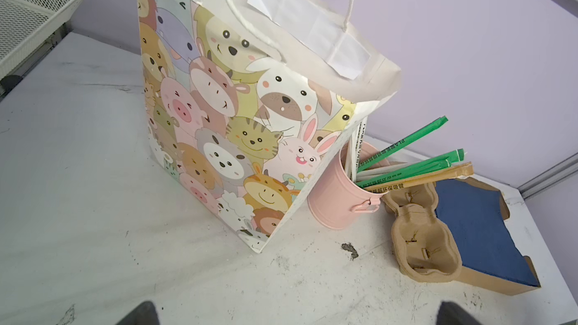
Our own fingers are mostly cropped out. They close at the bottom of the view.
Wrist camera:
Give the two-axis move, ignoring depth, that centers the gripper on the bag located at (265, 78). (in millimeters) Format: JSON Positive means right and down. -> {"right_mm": -24, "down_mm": -45}
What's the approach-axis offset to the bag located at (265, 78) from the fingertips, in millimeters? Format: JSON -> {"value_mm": 154}
